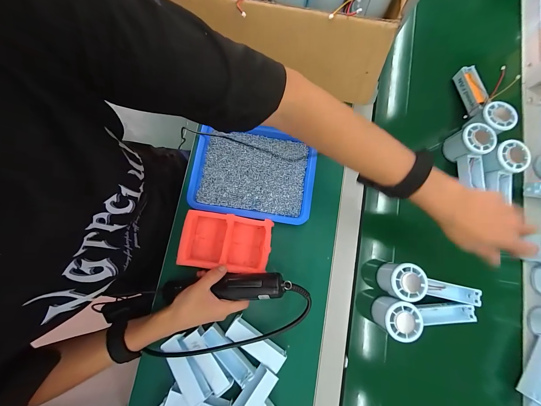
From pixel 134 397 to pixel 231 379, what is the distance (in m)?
0.174

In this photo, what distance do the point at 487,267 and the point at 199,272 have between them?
587mm

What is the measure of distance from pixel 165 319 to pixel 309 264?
9.86 inches

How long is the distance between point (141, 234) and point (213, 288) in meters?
0.199

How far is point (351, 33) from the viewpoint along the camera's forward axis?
31.5 cm

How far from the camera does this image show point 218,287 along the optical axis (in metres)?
0.365

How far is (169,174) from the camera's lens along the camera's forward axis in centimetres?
50.3

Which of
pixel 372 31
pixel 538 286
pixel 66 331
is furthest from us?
pixel 538 286

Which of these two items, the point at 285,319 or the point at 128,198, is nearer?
the point at 128,198

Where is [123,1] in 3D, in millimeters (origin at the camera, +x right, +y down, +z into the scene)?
(-101, -138, 163)

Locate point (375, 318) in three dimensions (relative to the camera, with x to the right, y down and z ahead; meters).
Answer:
(0.186, 0.205, 0.421)

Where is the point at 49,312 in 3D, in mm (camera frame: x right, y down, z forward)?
(-242, 119, 259)

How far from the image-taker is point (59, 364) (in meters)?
0.316

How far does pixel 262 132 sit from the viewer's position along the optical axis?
44.4 cm

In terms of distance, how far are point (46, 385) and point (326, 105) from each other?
0.488 m

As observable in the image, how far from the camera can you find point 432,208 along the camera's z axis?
292mm

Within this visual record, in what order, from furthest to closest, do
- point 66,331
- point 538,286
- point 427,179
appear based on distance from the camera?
point 538,286 → point 66,331 → point 427,179

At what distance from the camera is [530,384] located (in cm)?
38.0

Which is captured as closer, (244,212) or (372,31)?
(372,31)

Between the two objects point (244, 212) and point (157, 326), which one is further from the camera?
point (244, 212)

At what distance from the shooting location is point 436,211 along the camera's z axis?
292 mm

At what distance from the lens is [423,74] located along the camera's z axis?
0.935 metres

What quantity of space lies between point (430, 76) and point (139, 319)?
120.2 cm
